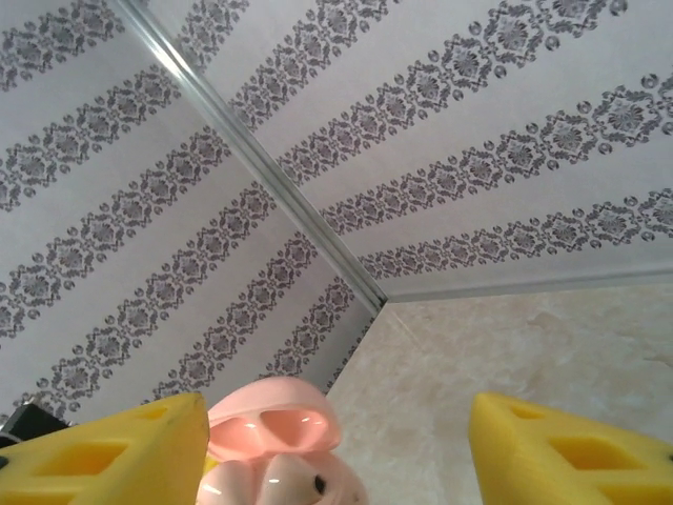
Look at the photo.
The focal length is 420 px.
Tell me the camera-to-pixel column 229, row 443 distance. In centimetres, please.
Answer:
12.2 cm
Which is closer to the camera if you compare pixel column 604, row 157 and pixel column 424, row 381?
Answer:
Pixel column 604, row 157
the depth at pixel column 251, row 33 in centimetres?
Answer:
63.2 cm
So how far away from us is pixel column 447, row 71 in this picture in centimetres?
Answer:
50.5 cm
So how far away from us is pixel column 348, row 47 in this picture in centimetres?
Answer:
55.8 cm
